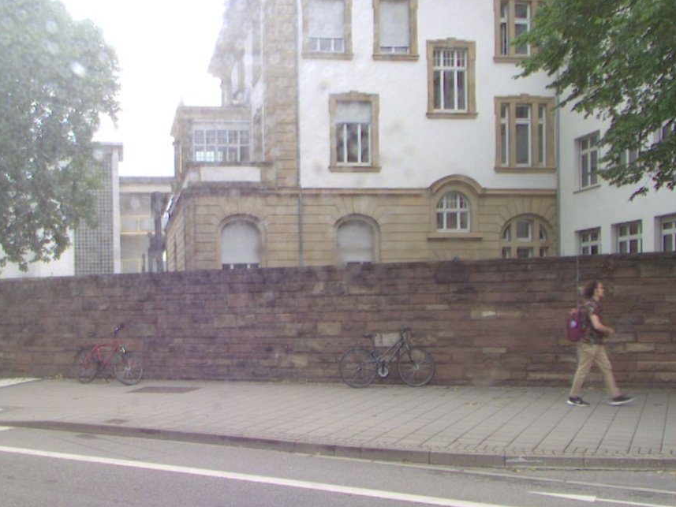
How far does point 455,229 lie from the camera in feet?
117

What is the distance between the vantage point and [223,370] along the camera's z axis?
625 inches

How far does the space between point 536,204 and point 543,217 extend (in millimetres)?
579

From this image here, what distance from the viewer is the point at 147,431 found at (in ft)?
33.1

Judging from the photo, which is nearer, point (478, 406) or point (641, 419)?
point (641, 419)

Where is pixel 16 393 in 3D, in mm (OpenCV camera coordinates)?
(-6358, 2636, 14418)

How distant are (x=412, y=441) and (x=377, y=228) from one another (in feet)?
75.0

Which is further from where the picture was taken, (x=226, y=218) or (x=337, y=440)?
(x=226, y=218)

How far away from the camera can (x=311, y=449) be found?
9195mm

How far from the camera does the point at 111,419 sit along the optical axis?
35.8 ft

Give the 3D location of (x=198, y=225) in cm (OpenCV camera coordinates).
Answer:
(-548, -107, 3003)

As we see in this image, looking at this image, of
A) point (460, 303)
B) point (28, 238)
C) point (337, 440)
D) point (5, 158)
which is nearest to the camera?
point (337, 440)

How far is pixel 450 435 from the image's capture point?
9771 mm

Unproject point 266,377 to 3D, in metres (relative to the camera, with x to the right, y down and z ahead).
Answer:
(-1.46, 2.42, 15.64)

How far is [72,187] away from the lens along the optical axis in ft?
88.0

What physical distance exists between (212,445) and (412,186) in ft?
78.7

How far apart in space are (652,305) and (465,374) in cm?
324

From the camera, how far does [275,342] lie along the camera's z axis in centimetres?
1566

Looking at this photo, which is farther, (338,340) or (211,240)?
(211,240)

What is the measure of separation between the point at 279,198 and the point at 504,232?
9447 millimetres

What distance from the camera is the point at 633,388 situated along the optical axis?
14210 millimetres

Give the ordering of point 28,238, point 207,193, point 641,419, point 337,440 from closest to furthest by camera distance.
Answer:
point 337,440
point 641,419
point 28,238
point 207,193

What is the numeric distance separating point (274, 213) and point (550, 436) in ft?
72.0
